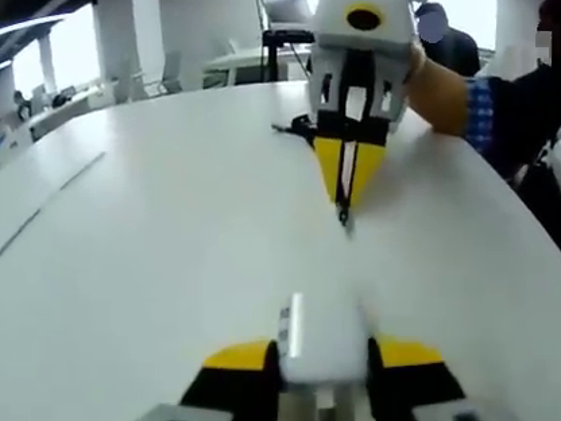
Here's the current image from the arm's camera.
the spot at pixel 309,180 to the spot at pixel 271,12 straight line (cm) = 72.9
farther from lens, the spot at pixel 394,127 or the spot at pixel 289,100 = spot at pixel 289,100
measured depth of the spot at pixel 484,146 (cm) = 31.3
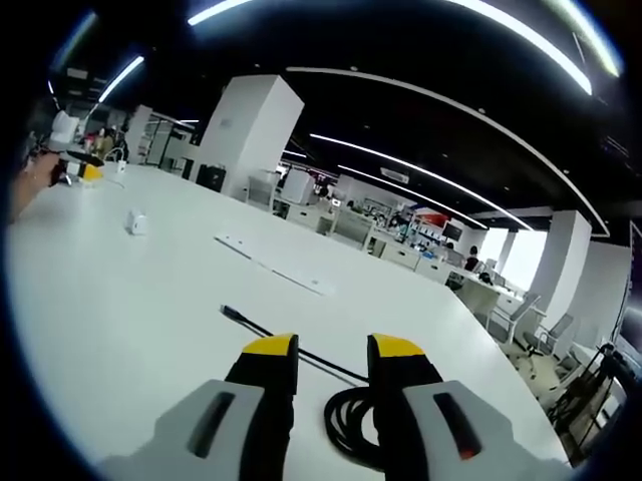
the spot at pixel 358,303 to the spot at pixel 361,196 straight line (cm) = 457.8
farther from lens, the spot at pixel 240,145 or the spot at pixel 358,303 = spot at pixel 240,145
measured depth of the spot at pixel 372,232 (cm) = 229.4
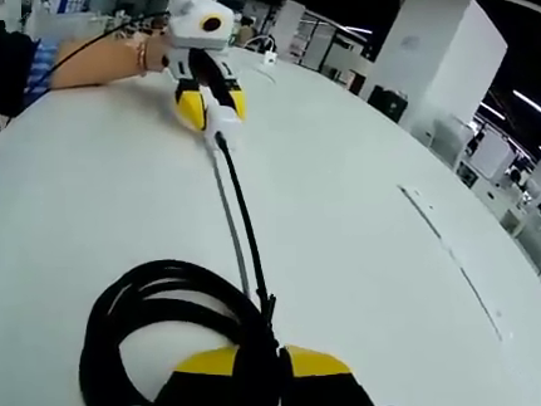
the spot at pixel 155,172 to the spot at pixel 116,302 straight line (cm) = 12.7
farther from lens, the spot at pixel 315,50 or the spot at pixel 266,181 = spot at pixel 315,50
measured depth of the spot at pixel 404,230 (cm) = 29.5
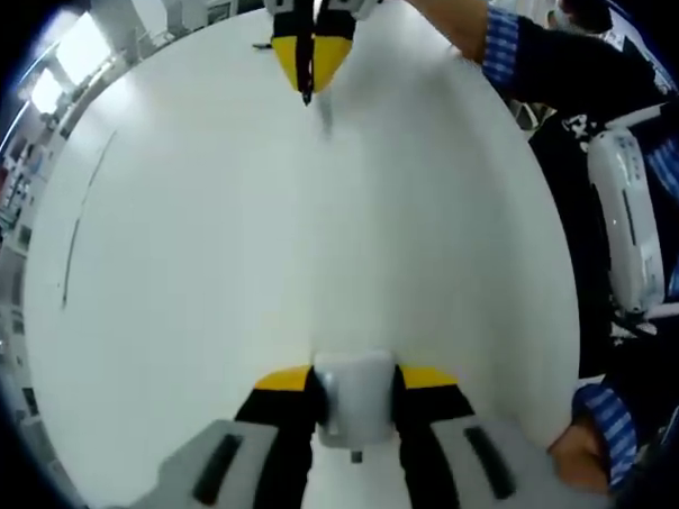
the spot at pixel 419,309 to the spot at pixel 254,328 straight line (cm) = 9.8
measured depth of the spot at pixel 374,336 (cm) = 12.5
